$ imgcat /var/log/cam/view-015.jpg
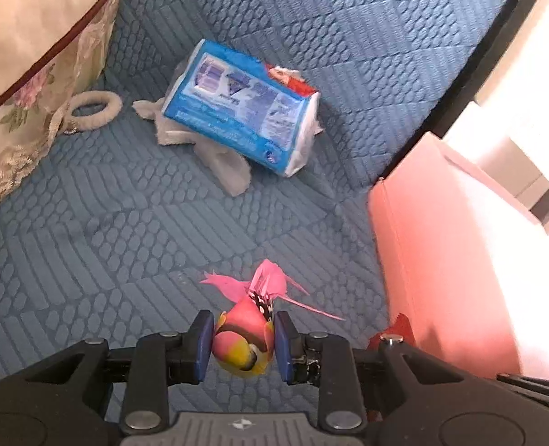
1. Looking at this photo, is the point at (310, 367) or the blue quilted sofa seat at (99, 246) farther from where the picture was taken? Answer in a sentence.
It's the blue quilted sofa seat at (99, 246).
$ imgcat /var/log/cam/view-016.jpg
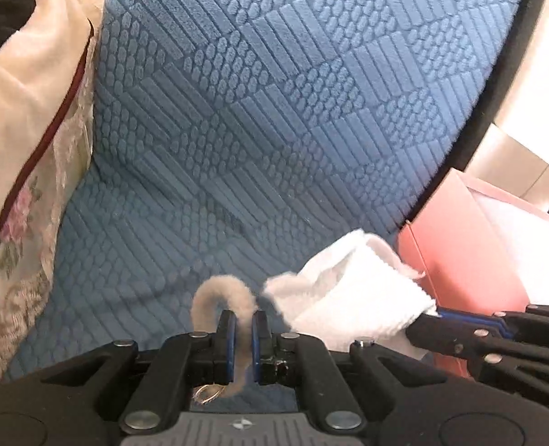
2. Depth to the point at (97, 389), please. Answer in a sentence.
Its depth is about 6.0 cm.
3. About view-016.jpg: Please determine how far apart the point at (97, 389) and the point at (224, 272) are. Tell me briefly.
~22.6 cm
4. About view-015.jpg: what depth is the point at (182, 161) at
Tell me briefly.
32.0 cm.
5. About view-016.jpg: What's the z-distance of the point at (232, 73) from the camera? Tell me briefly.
28.9 cm from the camera.
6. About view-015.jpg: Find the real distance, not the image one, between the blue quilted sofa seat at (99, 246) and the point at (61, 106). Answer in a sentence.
The distance is about 12.7 cm.
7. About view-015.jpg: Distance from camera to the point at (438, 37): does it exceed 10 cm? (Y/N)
Y
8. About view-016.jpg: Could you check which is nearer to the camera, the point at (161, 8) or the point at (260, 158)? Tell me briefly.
Closer: the point at (161, 8)
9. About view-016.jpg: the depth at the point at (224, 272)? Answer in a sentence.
It's roughly 28.6 cm from the lens.
